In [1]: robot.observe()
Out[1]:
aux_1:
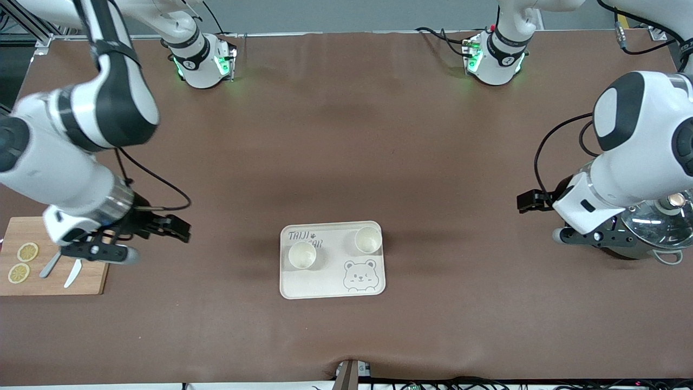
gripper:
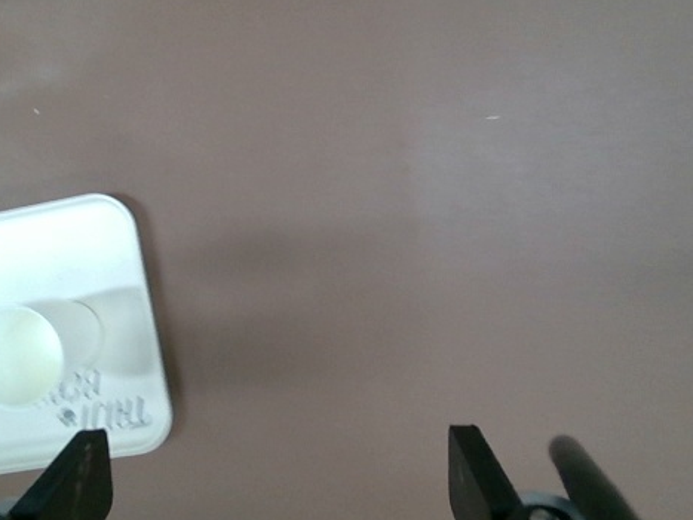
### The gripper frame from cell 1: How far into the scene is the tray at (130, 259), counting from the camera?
Its depth is about 0.473 m.

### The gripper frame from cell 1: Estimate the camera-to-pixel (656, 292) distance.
Maybe 0.455 m.

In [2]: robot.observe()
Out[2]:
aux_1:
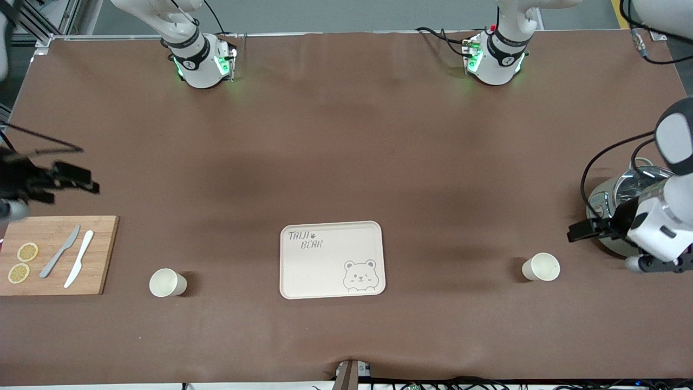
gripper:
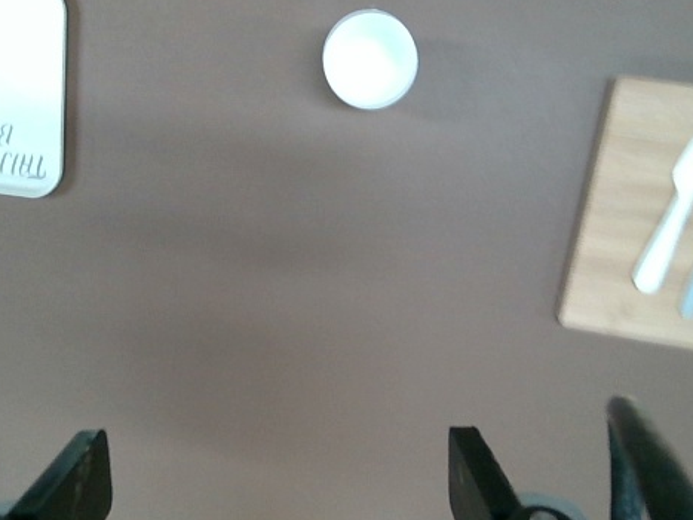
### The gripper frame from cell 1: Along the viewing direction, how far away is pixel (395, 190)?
Estimated at 0.460 m.

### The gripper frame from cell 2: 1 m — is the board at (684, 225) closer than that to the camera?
Yes.

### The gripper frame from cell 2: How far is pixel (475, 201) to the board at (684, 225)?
It comes to 0.192 m.

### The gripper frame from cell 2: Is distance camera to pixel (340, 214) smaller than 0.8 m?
Yes.

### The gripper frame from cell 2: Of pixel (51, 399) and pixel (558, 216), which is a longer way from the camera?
Pixel (51, 399), it's more distant.

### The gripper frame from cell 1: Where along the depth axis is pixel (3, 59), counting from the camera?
0.469 m.

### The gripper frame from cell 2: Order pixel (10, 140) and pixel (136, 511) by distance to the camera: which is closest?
The closer one is pixel (10, 140).

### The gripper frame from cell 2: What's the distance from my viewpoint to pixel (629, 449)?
Roughly 0.109 m.

